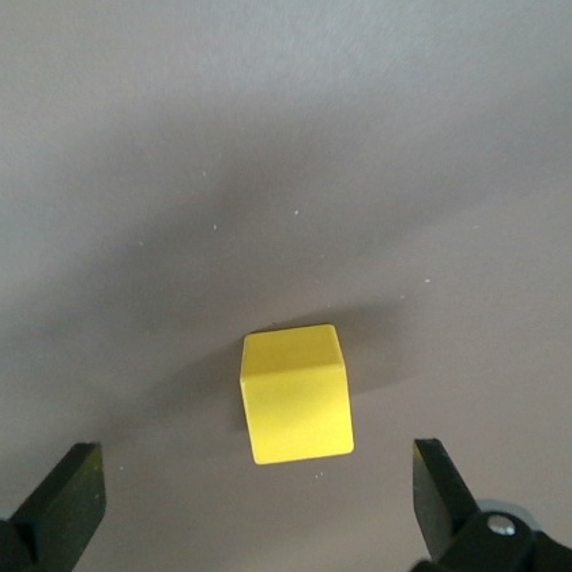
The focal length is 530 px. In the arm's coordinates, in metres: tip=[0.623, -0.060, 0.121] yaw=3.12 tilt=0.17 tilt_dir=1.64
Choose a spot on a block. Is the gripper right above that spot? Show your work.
Block: pixel (294, 375)
Spot straight below the gripper: (267, 298)
Error right in the image: about 0.013 m
Error up in the image: about -0.021 m
Image right, in the arm's axes = (cos(yaw), sin(yaw)) = (cos(3.12), sin(3.12)) = (-1.000, 0.022)
Image up, in the arm's axes = (-sin(yaw), cos(yaw)) = (-0.022, -1.000)
Move = error right * image right + error up * image up = 0.013 * (-1.000, 0.022) + (-0.021) * (-0.022, -1.000) = (-0.013, 0.021) m
New position = tip + move = (0.623, -0.060) + (-0.013, 0.021) = (0.610, -0.039) m
Length of the move = sqrt((-0.013)^2 + 0.021^2) = 0.025 m
Lined up (within 0.02 m)? 0.025 >= 0.02, so no
